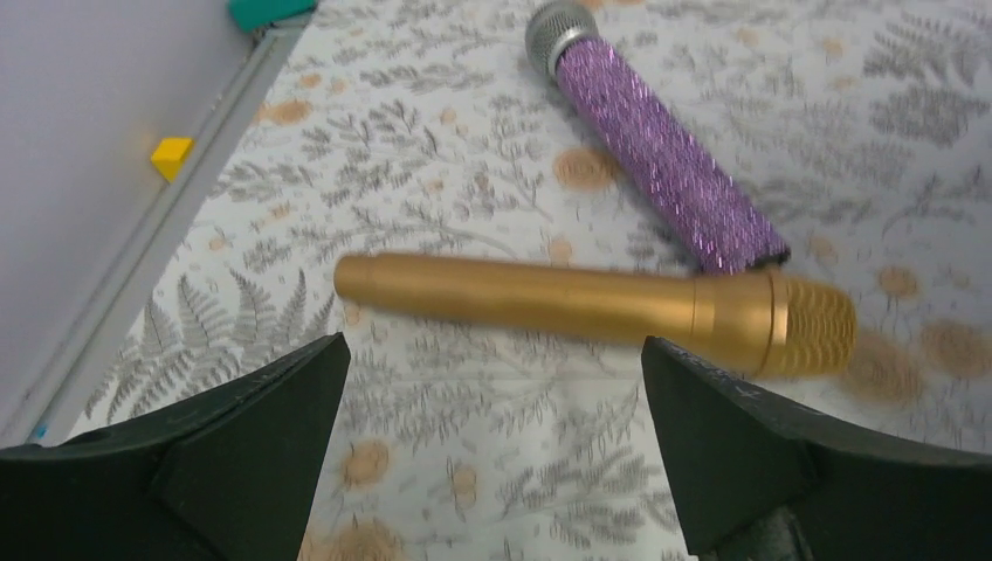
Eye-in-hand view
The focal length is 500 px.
- Is 2.4 in more than the distance from the fingertips to the purple glitter microphone located at x=724, y=230?
- no
